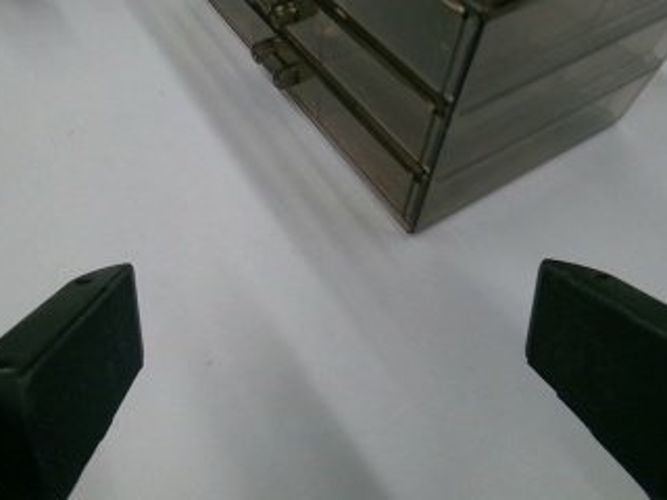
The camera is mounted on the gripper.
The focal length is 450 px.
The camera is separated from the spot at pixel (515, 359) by 7.0 in.
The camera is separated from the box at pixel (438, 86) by 5.8 in.
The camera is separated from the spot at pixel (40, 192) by 8.4 in.
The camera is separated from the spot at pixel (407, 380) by 6.8 in.
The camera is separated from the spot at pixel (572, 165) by 9.0 in.
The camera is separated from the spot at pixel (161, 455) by 6.2 in.
